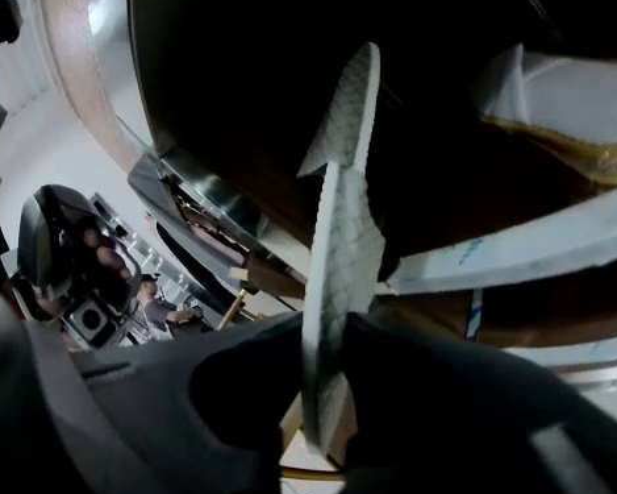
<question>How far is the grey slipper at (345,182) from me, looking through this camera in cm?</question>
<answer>9.0 centimetres</answer>
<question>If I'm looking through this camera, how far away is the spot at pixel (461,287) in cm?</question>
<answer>12.0 centimetres</answer>
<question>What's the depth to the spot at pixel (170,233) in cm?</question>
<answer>55.0 centimetres</answer>
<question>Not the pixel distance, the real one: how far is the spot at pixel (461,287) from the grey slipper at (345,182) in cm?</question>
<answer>11.4 centimetres</answer>
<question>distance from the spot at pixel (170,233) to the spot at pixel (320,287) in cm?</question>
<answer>62.7 centimetres</answer>
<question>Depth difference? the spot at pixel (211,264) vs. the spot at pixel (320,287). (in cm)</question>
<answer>47.0 centimetres</answer>
